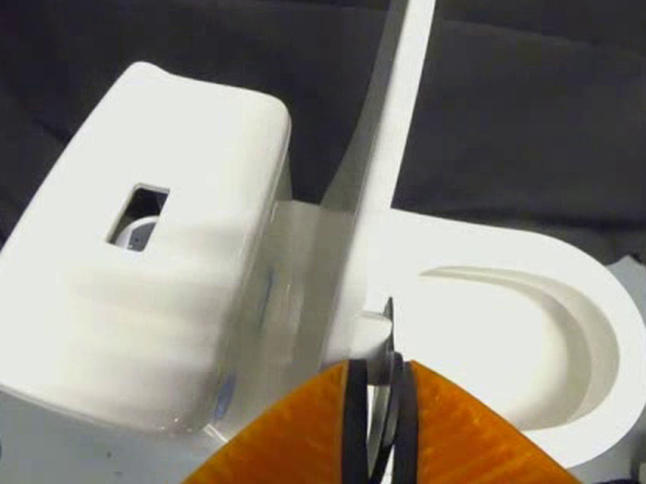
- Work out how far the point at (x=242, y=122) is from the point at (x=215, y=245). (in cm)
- ~16.6 centimetres
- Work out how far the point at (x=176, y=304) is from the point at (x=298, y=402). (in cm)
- ~25.0 centimetres
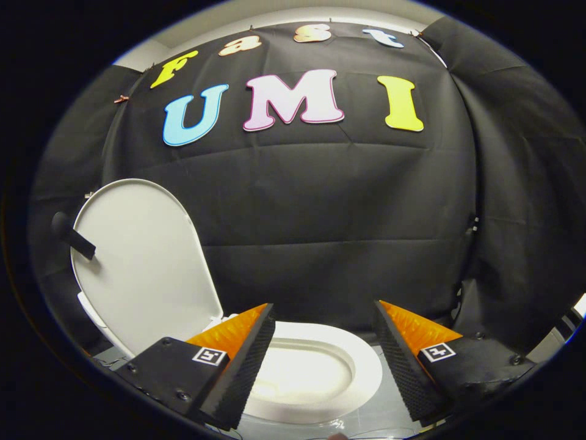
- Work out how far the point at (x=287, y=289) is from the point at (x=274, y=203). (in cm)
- ~36.6 centimetres
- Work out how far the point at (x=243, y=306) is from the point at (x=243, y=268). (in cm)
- ~20.4 centimetres
